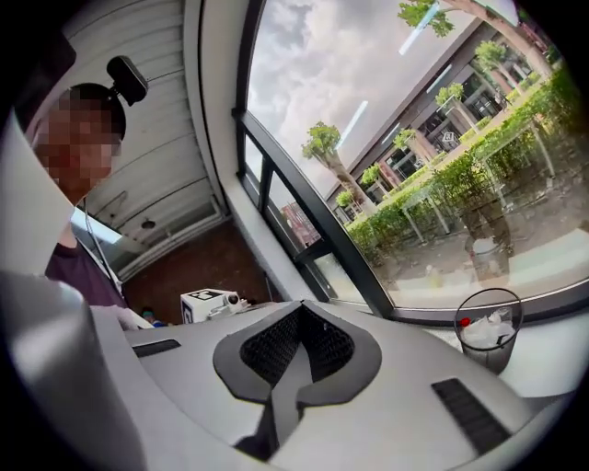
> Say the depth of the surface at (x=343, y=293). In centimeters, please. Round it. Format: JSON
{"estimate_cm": 112}
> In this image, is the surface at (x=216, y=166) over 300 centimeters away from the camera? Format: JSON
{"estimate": false}
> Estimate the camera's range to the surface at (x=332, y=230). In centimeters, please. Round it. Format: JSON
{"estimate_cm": 70}
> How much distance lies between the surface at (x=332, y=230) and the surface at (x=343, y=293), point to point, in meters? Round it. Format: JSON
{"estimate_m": 0.71}
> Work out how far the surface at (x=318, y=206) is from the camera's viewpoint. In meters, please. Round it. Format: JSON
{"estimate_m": 0.73}
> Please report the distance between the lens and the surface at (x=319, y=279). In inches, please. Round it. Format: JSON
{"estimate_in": 51}
